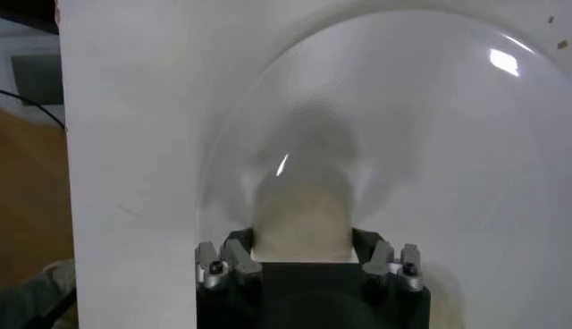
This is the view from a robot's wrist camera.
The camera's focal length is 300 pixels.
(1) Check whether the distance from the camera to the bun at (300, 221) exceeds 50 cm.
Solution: No.
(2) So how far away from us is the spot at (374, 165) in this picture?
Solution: 23.9 cm.
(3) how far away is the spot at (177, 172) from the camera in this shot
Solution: 24.2 cm.
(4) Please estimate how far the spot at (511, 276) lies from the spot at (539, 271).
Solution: 2.2 cm.
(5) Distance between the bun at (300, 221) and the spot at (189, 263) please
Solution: 10.2 cm.
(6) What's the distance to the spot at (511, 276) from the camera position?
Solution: 25.1 cm.
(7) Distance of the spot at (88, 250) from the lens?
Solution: 24.5 cm.
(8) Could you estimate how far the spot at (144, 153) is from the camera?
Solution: 24.1 cm.
